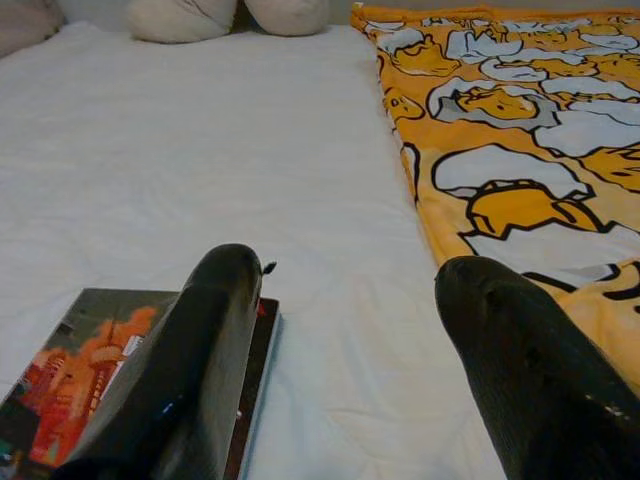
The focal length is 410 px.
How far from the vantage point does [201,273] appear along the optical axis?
3.40 inches

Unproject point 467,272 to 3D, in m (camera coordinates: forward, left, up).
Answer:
(0.090, -0.033, -0.008)

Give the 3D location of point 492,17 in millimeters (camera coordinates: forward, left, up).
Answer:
(1054, -460, 575)

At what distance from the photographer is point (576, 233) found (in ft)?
1.08

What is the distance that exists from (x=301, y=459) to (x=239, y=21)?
3.430ft

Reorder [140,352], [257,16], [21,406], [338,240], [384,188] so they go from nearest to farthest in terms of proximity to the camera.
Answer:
[140,352], [21,406], [338,240], [384,188], [257,16]

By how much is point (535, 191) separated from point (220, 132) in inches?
15.14

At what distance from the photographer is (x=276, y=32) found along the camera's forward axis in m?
0.95

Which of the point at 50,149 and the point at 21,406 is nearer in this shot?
the point at 21,406

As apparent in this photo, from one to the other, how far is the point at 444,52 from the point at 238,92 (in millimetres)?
403

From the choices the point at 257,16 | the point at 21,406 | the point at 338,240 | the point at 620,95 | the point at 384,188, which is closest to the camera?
the point at 21,406

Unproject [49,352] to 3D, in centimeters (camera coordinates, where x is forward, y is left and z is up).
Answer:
(25.1, 16.6, -7.2)

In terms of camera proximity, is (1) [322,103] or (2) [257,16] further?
(2) [257,16]

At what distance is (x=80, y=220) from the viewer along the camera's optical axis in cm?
38.6

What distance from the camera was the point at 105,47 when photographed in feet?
2.92

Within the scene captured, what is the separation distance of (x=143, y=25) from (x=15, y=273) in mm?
781

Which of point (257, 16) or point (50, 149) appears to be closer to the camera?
point (50, 149)

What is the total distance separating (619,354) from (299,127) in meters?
0.43

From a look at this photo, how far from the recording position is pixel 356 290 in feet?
1.00

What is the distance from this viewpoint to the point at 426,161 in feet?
1.43

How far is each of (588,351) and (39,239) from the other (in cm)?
41.8

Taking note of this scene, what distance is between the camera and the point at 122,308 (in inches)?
10.89

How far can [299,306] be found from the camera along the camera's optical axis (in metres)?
0.29
